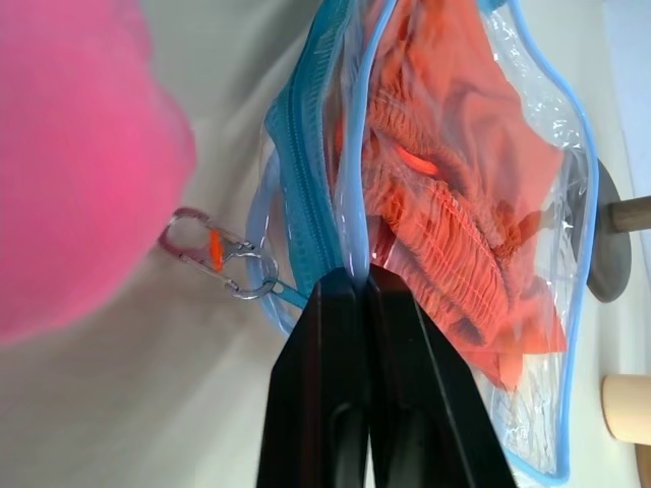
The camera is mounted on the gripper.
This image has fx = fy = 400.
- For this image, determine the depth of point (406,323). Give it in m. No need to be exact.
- Around 0.07 metres.
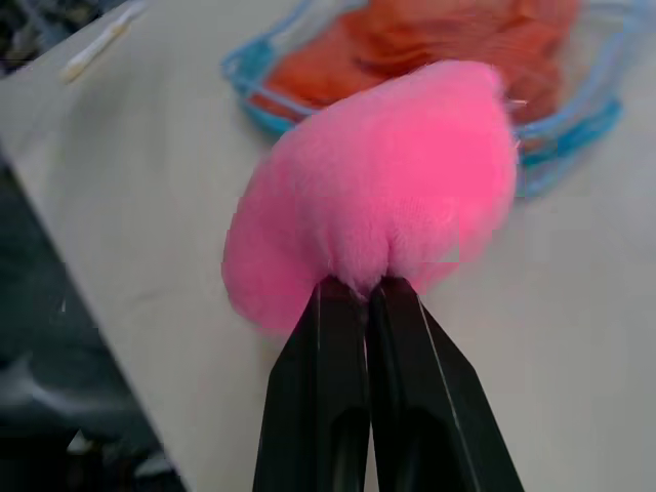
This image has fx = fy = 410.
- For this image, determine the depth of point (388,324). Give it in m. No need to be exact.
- Around 0.07 metres.
